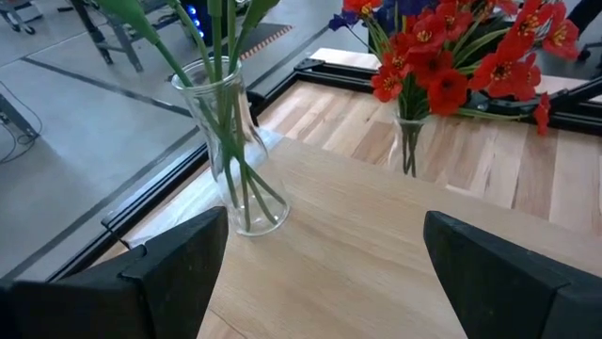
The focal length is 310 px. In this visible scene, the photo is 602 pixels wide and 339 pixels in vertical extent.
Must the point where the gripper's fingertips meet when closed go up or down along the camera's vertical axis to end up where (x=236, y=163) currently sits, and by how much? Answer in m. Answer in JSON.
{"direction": "up", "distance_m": 0.026}

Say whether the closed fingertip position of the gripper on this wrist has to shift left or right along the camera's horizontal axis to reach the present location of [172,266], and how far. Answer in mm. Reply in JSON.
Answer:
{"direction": "left", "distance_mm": 40}

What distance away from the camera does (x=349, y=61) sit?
78.2 cm

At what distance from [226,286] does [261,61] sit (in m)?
2.991

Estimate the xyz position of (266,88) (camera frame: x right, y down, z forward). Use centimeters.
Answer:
(-8.5, -19.4, 71.2)

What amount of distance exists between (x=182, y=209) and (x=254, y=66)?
2.843 metres

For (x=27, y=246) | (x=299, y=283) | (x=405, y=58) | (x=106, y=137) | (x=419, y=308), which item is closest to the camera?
(x=419, y=308)

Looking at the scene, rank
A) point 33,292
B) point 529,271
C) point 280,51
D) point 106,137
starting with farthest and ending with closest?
point 280,51, point 106,137, point 529,271, point 33,292

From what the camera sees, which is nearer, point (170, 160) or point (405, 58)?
point (405, 58)

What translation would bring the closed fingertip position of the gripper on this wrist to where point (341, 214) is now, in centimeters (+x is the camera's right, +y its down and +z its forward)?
(2.5, 1.9, 16.7)

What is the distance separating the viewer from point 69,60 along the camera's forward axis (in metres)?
3.590

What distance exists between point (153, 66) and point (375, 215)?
3578 mm

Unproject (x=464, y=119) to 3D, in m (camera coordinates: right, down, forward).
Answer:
(0.306, -0.100, 0.575)

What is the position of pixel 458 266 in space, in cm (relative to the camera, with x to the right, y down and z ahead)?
(4.5, 2.7, 8.7)

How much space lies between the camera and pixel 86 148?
228.0 centimetres

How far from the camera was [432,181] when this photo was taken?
47.9 cm

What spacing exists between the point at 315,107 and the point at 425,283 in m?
0.505

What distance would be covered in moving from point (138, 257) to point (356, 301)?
184mm

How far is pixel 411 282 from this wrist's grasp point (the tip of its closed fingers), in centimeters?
14.7

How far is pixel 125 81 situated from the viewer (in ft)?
9.966

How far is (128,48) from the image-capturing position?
9.866 feet

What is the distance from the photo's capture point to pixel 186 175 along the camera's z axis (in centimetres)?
55.9

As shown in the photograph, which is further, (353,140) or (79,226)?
(79,226)

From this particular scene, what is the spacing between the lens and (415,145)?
40.6 cm

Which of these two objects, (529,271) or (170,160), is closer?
(529,271)

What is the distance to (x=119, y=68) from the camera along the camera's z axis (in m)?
3.280

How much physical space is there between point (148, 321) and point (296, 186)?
0.818 feet
